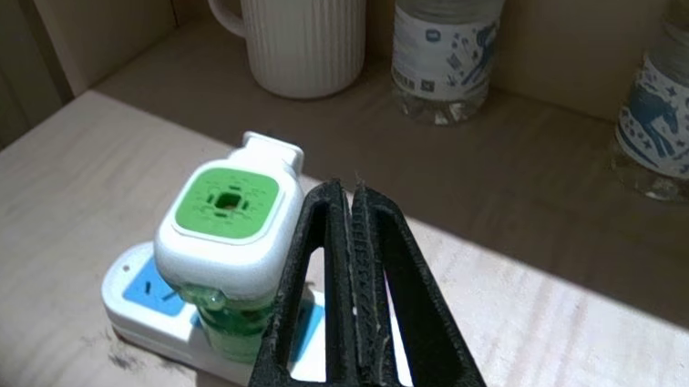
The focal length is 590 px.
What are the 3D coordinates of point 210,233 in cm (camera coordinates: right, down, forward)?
(-4.8, 1.4, 20.7)

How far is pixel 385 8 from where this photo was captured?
466mm

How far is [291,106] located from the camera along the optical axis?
0.449 meters

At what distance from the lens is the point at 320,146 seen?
41.8 centimetres

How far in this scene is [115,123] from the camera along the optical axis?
437mm

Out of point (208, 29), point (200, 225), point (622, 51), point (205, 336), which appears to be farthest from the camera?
point (208, 29)

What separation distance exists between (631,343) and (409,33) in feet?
0.733

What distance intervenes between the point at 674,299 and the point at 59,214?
36.7 cm

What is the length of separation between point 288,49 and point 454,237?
180 mm

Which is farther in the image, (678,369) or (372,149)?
(372,149)

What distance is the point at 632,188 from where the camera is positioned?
0.380 metres

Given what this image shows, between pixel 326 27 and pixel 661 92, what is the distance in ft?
0.687

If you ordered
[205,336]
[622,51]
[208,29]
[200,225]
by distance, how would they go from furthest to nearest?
[208,29] > [622,51] > [205,336] > [200,225]

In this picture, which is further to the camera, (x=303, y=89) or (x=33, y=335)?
(x=303, y=89)

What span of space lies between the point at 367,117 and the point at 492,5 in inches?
4.60

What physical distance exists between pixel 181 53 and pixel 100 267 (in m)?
0.234

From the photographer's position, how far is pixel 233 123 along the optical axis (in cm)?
43.5

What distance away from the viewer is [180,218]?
21.3 centimetres

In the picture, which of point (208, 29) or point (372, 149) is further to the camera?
point (208, 29)

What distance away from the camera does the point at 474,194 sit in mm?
382

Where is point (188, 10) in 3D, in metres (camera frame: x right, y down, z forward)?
(-0.145, -0.168, 0.537)

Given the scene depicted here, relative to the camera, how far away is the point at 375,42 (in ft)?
1.600

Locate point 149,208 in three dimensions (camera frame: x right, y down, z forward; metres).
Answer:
(-0.127, 0.010, 0.371)
